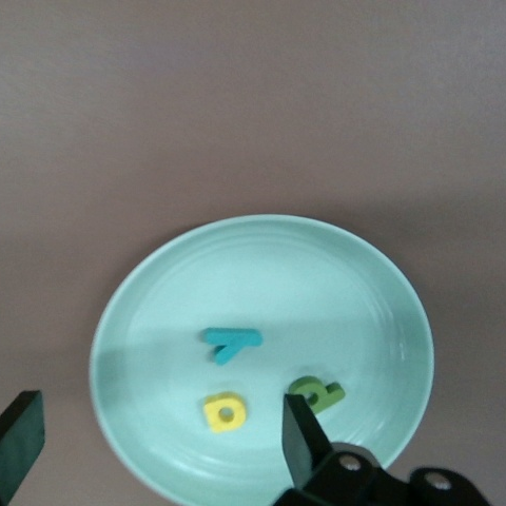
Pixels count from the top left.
To line up with the blue plate @ (x=336, y=313), the gripper must shift right.
For the fingertips to be even with the blue plate @ (x=336, y=313), the arm must advance 3.3 inches.
